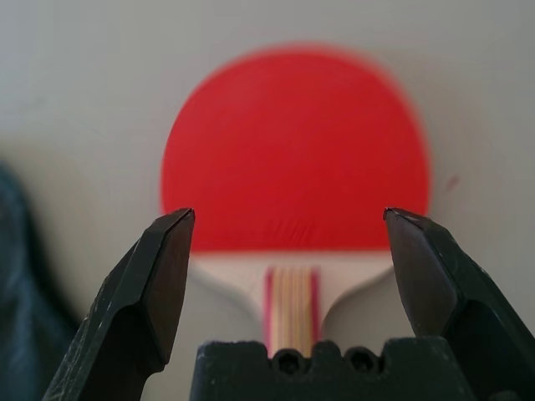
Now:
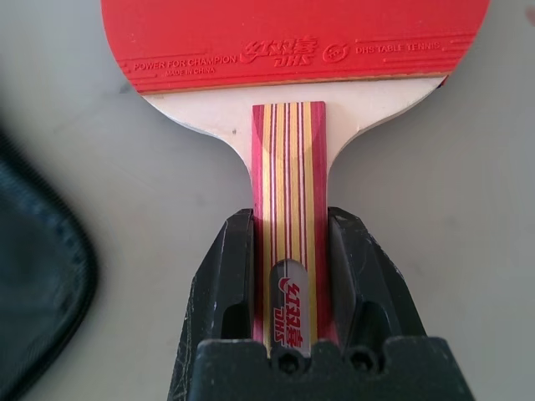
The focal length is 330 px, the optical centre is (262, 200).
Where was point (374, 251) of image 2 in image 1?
on the gripper
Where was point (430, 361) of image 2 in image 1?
on the gripper
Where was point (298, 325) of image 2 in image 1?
out of view
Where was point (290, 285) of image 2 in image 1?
out of view
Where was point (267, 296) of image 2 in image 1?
out of view
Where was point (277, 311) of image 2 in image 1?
out of view
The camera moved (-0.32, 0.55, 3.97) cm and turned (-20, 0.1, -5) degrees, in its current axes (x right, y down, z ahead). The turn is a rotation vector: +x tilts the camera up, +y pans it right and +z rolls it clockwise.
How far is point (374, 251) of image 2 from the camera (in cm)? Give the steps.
In image 1: it moves with the camera, so can't triangulate
Estimated depth ≈ 8.4 cm
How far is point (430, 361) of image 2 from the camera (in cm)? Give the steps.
In image 1: it moves with the camera, so can't triangulate
Estimated depth ≈ 5.8 cm
